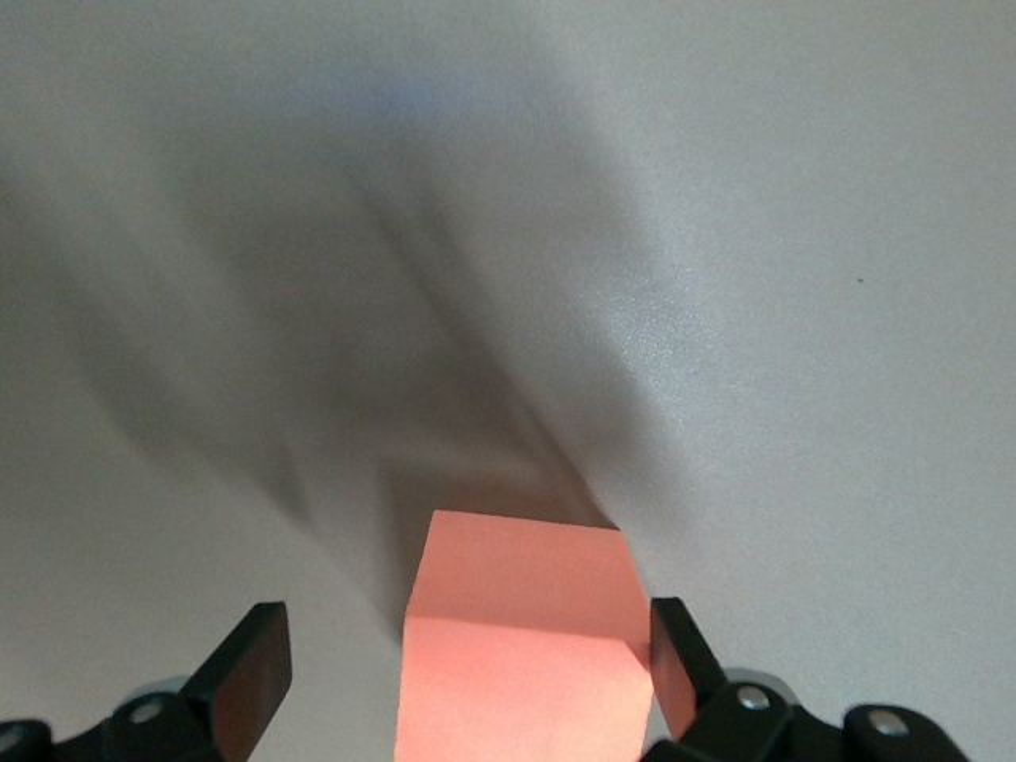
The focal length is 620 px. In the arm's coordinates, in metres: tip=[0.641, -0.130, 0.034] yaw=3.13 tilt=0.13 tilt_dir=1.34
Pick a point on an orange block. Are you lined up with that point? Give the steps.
Orange block: at (527, 634)
Where the gripper would land: (471, 607)
Gap right in the picture ≈ 0.015 m
Gap up in the picture ≈ 0.007 m, after correcting for the viewing angle (in raw pixels, the point is below the landing spot)
Picture right, in the arm's axes = (cos(yaw), sin(yaw)) = (cos(3.13), sin(3.13)) = (-1.000, 0.012)
Picture up, in the arm's axes = (-sin(yaw), cos(yaw)) = (-0.012, -1.000)
Move = gap right · picture right + gap up · picture up = 0.015 · (-1.000, 0.012) + 0.007 · (-0.012, -1.000) = (-0.015, -0.007) m
Target = tip + move = (0.641, -0.130) + (-0.015, -0.007) = (0.626, -0.137) m
Distance to move = √((-0.015)² + (-0.007)²) = 0.017 m
Lined up (within 0.02 m)? 0.017 < 0.02, so yes
